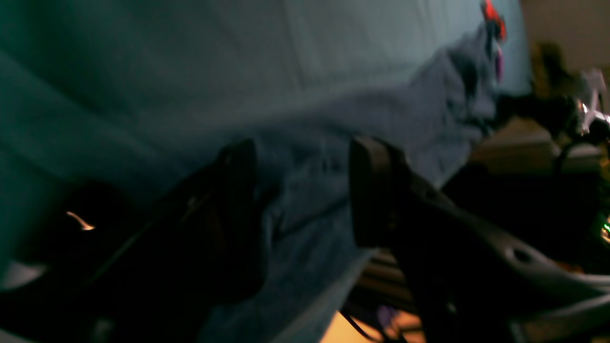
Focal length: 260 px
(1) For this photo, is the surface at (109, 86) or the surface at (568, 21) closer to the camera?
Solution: surface at (109, 86)
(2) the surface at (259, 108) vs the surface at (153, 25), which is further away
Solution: surface at (259, 108)
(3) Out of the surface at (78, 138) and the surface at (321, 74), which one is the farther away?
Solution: surface at (321, 74)
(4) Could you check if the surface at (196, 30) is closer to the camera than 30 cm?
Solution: Yes
